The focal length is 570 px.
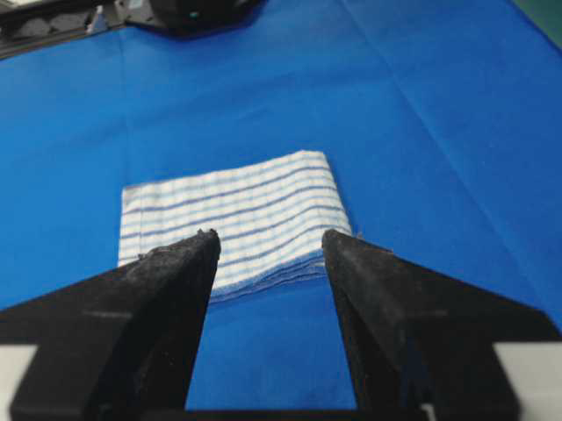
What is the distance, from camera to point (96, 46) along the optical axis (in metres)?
0.76

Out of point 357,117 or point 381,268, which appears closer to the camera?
point 381,268

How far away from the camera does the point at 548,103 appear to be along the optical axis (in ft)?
1.73

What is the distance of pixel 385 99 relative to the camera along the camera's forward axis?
57.3 centimetres

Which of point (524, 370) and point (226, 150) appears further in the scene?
point (226, 150)

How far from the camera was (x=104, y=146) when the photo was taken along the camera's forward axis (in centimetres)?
58.9

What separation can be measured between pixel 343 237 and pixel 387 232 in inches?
12.37

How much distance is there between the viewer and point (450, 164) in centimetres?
49.0

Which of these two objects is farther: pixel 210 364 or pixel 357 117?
pixel 357 117

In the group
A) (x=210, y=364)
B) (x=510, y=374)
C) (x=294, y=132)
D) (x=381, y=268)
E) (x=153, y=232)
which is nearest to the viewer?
(x=510, y=374)

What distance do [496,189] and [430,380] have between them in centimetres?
41.8

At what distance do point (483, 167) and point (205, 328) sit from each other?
0.873ft

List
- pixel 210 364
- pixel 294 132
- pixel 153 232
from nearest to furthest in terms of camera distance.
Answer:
pixel 210 364 < pixel 153 232 < pixel 294 132

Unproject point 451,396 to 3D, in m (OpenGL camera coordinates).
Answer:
(0.023, -0.024, -0.077)

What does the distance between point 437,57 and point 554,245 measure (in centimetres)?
28.1

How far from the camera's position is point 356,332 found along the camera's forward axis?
12.6cm

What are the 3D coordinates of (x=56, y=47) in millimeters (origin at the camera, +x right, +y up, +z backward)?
(-302, 234, -780)

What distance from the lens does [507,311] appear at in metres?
0.09

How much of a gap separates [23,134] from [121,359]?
24.42 inches

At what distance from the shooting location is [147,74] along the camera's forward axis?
0.69 metres

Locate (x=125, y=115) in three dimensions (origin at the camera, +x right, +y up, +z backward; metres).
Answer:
(-0.168, 0.114, -0.628)

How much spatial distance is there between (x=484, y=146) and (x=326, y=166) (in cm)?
14.1

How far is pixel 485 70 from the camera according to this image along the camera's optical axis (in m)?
0.58
